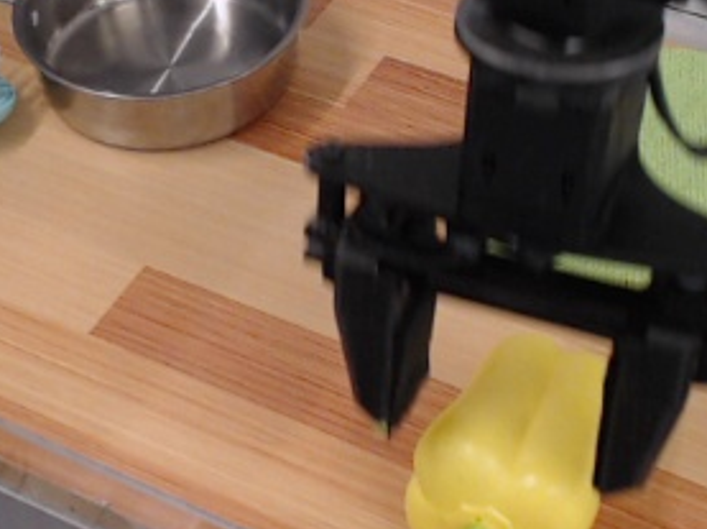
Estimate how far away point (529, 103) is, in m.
0.301
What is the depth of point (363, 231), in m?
0.341
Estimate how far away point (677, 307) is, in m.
0.321
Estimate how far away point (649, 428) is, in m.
0.330
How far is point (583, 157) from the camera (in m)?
0.303
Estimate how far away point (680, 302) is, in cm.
32.0
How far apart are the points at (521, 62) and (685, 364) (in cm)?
7.6
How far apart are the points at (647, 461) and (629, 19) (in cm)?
10.1
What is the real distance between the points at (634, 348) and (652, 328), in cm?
0.6
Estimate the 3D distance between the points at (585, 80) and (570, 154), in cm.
2.1
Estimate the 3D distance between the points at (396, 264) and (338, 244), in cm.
1.6
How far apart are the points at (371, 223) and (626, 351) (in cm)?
6.2
